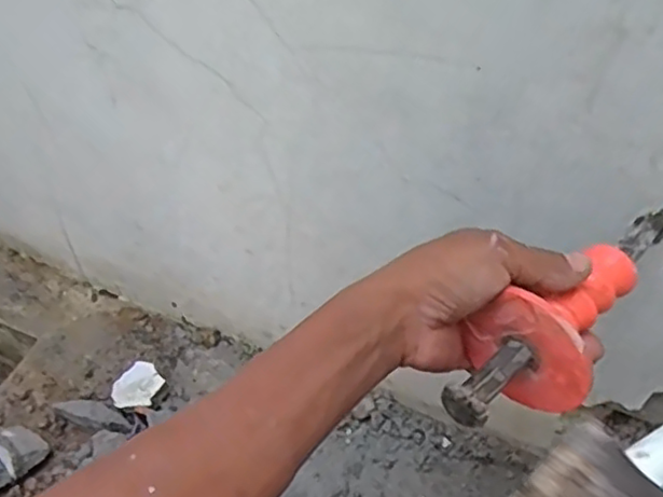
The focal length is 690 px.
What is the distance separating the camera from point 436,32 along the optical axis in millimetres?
431

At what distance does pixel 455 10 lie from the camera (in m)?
0.42

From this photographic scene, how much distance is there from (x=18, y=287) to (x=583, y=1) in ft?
2.49

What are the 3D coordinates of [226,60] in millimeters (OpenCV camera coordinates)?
(-77, -137, 509)

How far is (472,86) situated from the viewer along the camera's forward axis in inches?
17.43

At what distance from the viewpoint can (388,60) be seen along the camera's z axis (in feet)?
1.50

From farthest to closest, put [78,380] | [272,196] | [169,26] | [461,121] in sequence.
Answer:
[78,380]
[272,196]
[169,26]
[461,121]

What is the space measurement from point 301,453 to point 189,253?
427mm

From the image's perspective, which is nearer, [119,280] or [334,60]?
[334,60]

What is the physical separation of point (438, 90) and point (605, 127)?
101 mm

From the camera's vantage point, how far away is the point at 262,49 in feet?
1.60

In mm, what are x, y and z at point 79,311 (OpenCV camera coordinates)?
(-324, 80, 852)

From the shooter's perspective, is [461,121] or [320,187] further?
[320,187]

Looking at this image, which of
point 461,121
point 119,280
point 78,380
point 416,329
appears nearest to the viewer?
point 416,329

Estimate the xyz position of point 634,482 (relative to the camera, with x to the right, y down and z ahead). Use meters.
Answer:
(0.129, 0.100, 0.300)

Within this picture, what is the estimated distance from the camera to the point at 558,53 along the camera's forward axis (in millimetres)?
407

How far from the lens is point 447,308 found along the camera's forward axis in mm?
358

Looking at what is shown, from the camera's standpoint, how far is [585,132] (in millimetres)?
432

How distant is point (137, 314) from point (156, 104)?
1.099ft

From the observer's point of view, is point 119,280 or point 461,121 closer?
point 461,121

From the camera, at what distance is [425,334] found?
0.36 meters

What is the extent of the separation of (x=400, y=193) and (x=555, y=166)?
0.11 meters

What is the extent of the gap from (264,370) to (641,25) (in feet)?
0.85
